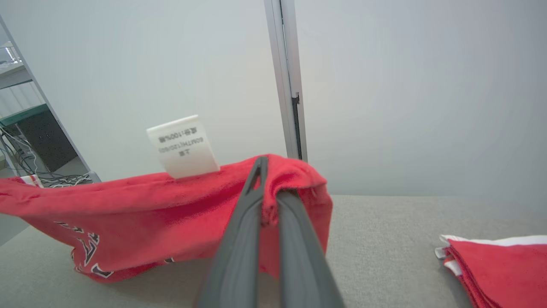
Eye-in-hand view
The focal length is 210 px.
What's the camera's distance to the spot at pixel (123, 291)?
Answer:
283 mm
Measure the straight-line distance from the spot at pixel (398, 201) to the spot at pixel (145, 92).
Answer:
783 mm
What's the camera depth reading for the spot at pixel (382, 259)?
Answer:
274 mm
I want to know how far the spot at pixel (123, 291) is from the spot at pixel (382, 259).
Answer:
359 mm
